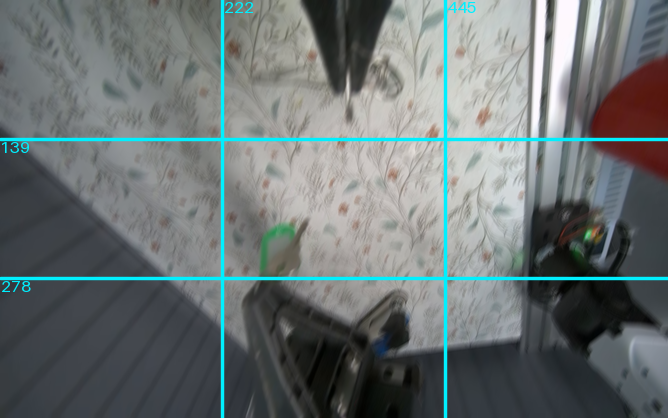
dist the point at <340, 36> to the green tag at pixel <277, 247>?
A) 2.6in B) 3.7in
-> B)
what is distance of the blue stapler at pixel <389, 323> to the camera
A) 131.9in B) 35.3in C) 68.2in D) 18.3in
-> D)
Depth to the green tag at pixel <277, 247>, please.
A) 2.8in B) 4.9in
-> B)
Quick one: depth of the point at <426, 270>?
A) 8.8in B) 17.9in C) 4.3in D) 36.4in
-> B)
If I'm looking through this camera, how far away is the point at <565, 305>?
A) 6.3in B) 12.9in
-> B)
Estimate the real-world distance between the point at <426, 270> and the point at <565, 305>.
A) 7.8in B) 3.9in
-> A)
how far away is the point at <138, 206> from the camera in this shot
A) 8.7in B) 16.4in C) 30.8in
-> B)
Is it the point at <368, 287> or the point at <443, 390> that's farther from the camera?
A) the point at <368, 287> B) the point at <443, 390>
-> B)
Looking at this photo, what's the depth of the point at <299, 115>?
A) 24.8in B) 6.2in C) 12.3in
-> C)
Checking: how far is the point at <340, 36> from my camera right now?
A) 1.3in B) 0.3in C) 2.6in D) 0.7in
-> C)
